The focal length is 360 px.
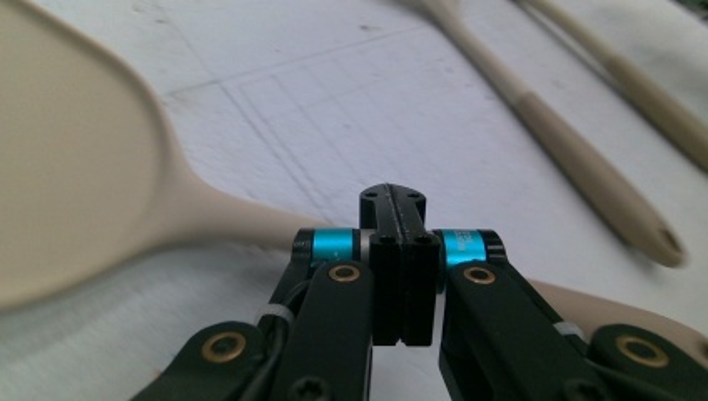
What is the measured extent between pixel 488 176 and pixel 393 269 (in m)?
0.131

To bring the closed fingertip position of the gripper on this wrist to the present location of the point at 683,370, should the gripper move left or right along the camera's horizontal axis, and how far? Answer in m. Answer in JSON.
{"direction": "right", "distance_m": 0.036}

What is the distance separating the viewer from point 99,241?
11.8cm

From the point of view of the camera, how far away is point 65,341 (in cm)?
10.1

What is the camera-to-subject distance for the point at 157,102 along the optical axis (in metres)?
0.153

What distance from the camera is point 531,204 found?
0.187m

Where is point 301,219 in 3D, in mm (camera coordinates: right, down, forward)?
(-21, 8, 143)

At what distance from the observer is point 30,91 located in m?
0.139

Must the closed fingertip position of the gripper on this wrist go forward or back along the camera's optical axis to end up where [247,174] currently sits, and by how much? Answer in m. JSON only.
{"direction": "forward", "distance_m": 0.034}

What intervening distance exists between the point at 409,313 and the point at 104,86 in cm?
15.4

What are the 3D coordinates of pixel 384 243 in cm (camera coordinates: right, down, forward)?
(0.6, 0.9, 7.6)

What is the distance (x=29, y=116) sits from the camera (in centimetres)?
13.3

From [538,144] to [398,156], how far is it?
0.098 m

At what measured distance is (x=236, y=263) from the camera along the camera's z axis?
127mm

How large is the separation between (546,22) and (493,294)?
1.109 feet

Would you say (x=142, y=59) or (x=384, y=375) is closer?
(x=384, y=375)

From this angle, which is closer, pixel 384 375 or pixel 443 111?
pixel 384 375

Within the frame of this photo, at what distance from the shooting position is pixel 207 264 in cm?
12.4

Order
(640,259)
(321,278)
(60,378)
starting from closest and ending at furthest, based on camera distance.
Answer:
(321,278) < (60,378) < (640,259)

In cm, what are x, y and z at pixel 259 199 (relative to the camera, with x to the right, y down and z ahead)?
(-3.7, 0.0, 14.3)

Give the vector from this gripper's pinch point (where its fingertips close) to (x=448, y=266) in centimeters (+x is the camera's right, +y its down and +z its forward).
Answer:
(1.0, 0.7, -3.6)

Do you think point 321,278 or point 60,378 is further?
point 60,378

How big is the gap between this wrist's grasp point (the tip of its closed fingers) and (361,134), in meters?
0.075

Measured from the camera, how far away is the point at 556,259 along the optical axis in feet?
0.565

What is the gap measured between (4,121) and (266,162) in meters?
0.093

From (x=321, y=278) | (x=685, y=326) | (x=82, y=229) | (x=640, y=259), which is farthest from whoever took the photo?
(x=640, y=259)

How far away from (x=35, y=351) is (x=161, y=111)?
0.312 ft
